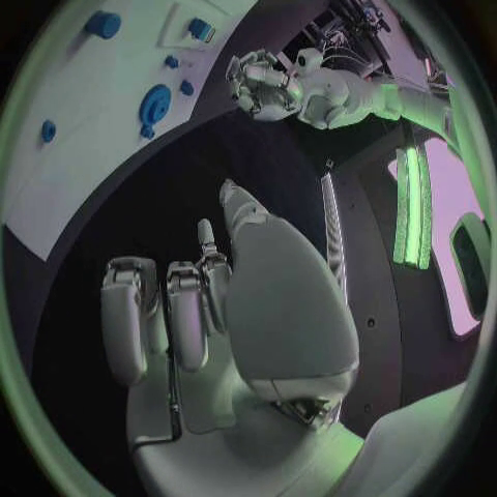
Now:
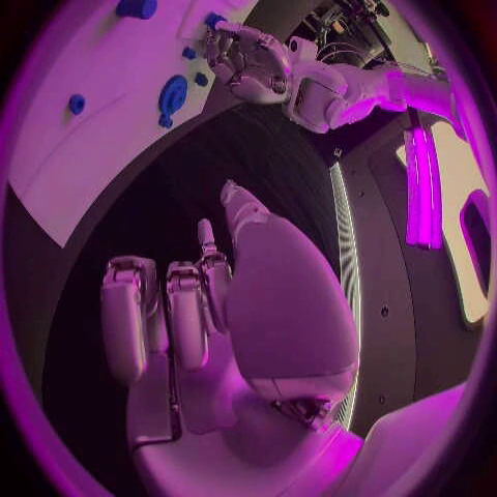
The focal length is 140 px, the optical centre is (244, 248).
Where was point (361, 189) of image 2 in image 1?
[351, 201]
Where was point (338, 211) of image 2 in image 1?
[327, 222]
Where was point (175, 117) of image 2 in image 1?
[158, 127]
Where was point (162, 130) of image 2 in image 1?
[143, 141]
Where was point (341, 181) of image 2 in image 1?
[331, 192]
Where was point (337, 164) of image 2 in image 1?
[328, 175]
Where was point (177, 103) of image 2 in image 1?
[159, 113]
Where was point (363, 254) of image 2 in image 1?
[351, 265]
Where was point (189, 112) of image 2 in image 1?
[174, 121]
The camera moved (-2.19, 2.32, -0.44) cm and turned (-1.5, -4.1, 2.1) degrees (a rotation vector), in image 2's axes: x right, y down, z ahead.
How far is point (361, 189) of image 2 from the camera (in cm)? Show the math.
Same point in image 1: (351, 201)
Lens distortion: too large to triangulate
Estimated depth ≈ 152.6 cm
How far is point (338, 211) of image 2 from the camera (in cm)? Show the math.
Same point in image 1: (327, 222)
Lens distortion: too large to triangulate
Estimated depth ≈ 177.2 cm
